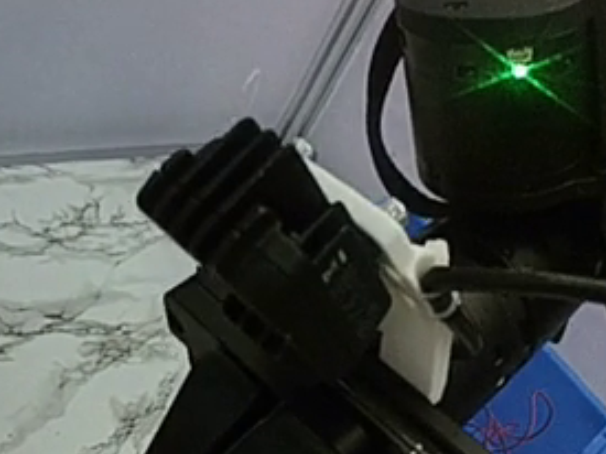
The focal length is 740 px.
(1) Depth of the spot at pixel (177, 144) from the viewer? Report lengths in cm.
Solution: 86.2 centimetres
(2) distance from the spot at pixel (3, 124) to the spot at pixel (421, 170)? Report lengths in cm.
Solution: 56.1 centimetres
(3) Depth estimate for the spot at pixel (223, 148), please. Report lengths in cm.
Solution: 12.6 centimetres
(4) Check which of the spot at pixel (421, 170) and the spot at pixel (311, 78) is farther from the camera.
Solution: the spot at pixel (311, 78)
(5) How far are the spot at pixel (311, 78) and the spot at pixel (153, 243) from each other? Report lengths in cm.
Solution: 37.3 centimetres
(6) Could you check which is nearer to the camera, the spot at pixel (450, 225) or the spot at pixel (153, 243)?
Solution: the spot at pixel (450, 225)
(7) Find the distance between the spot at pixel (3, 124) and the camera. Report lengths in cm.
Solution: 67.4 centimetres
